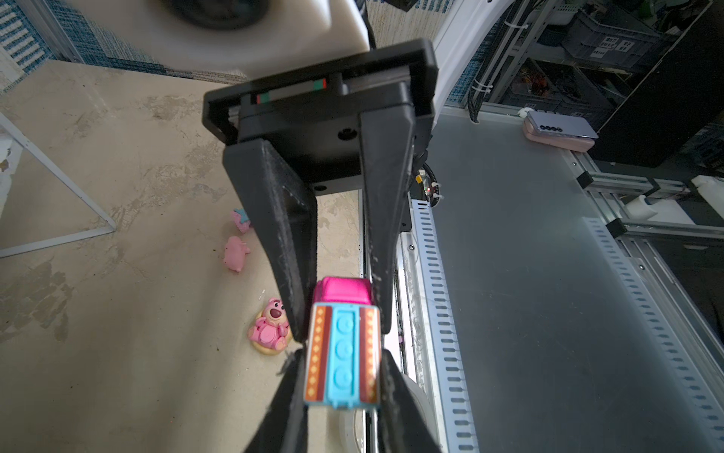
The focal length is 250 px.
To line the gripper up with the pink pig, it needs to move 15.6 centimetres left.
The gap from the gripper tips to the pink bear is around 25.0 centimetres.
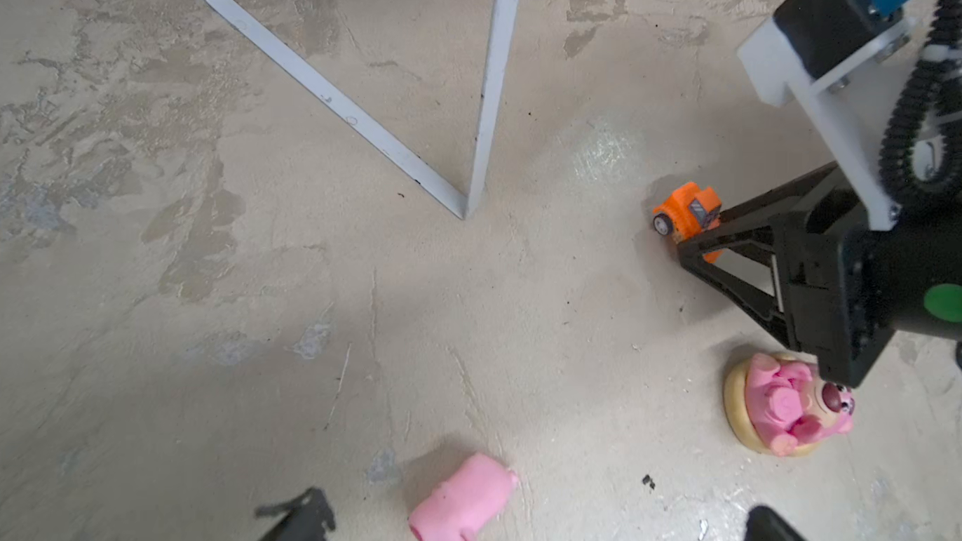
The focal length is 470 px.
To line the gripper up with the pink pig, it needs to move 3.0 centimetres left.
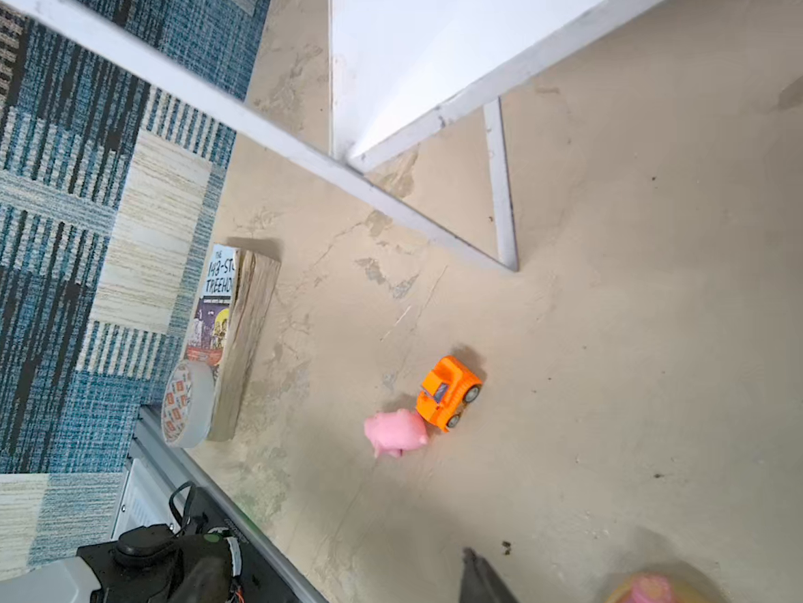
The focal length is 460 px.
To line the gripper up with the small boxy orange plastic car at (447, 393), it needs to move 7.2 centimetres right.
